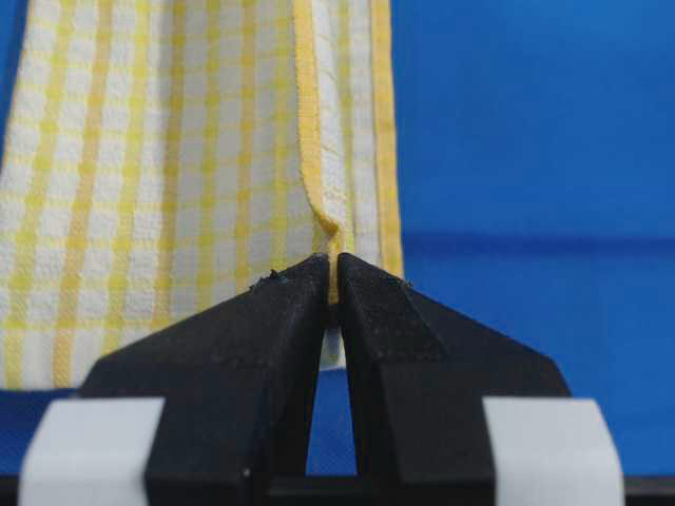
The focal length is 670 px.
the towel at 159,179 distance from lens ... 8.6 in.
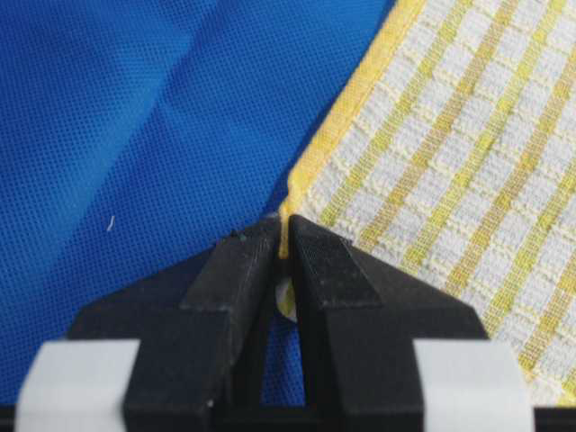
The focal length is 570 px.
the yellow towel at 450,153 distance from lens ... 6.6 in.
